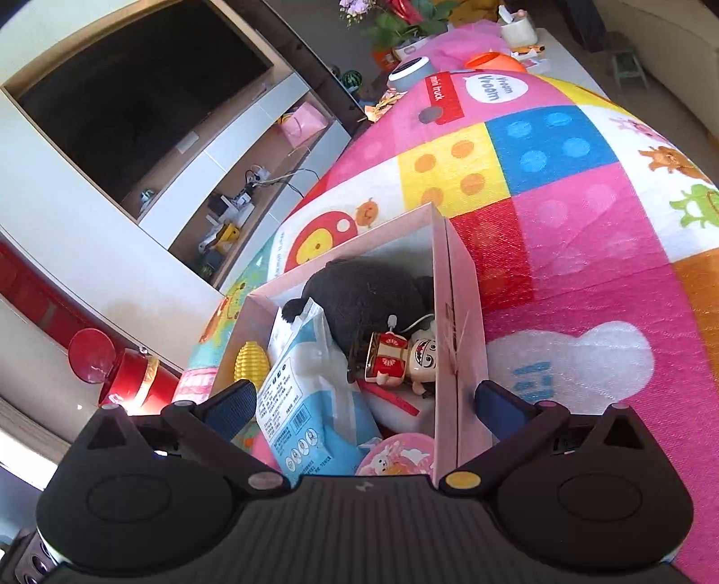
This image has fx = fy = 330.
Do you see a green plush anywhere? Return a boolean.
false
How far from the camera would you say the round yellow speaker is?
I can't find the round yellow speaker in this picture.
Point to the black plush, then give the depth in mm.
column 368, row 292, 201 millimeters
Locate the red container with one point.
column 135, row 377
